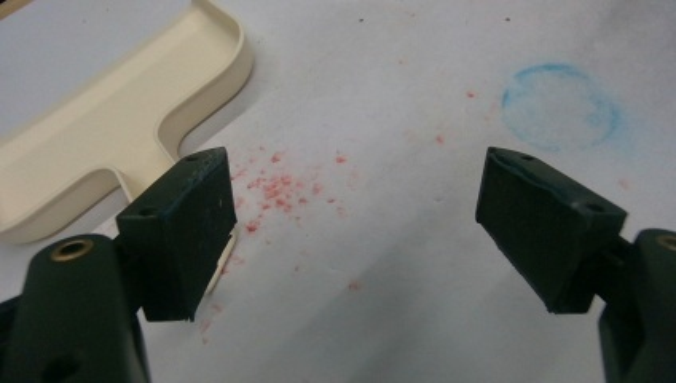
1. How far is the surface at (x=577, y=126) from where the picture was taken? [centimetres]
14.6
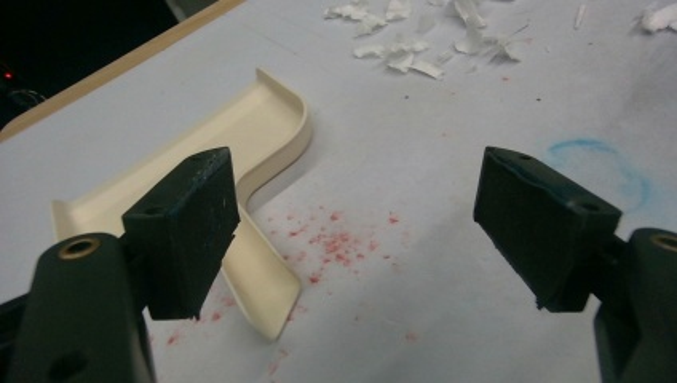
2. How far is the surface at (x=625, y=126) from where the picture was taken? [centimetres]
18.3
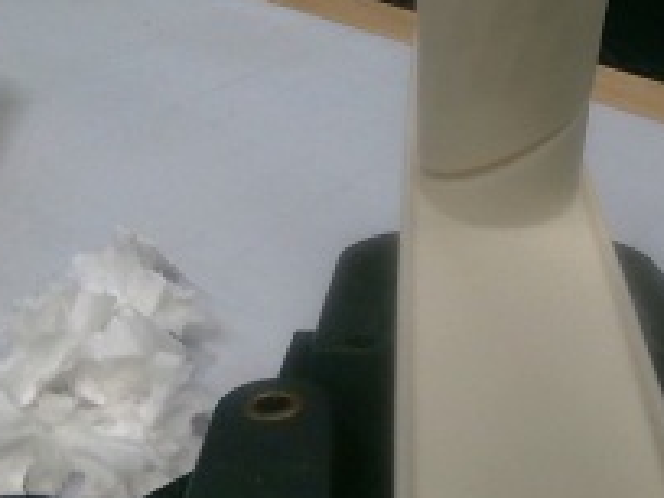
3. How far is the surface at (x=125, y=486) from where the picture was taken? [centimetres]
19.9
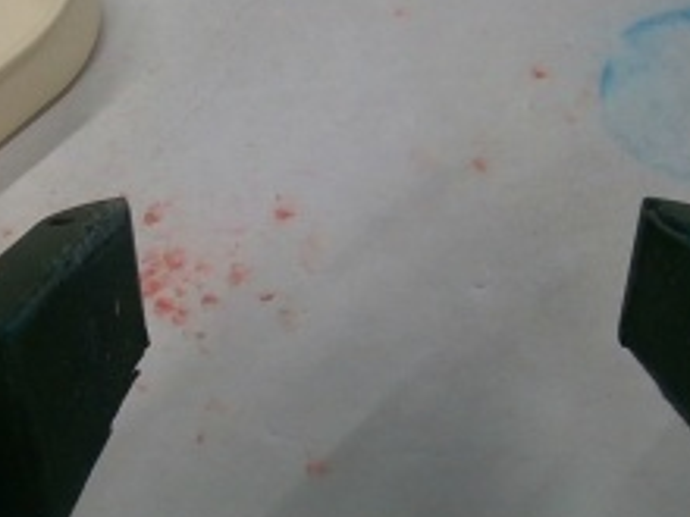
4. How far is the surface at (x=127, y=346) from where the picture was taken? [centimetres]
10.0
